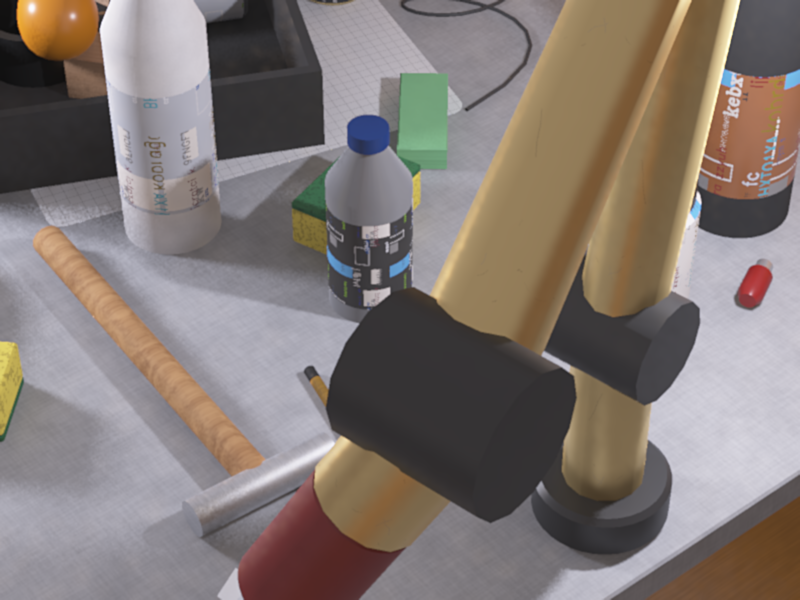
what depth is the bottle at (x=368, y=220) at
(1) 0.8 meters (2) 0.4 meters (3) 2.6 meters (4) 1.4 meters
(4)
What is the depth value of the plug at (x=755, y=283)?
(1) 0.7 meters (2) 1.5 meters
(2)
Depth comparison between pixel (x=78, y=368) and pixel (x=589, y=277): which is farther?
(1) pixel (x=78, y=368) (2) pixel (x=589, y=277)
(1)
Depth of pixel (x=158, y=242) from the viewer?
(1) 2.4 meters (2) 1.5 meters (3) 1.0 meters
(2)
How far back from the lens is the block at (x=423, y=119)?
(1) 3.1 meters (2) 1.6 meters
(2)
depth from camera for pixel (x=310, y=285)
(1) 0.7 meters (2) 3.2 meters (3) 0.3 meters (4) 1.5 meters
(4)
Along the viewing direction, how far away is pixel (x=699, y=259)?
(1) 0.9 meters (2) 1.5 meters
(2)
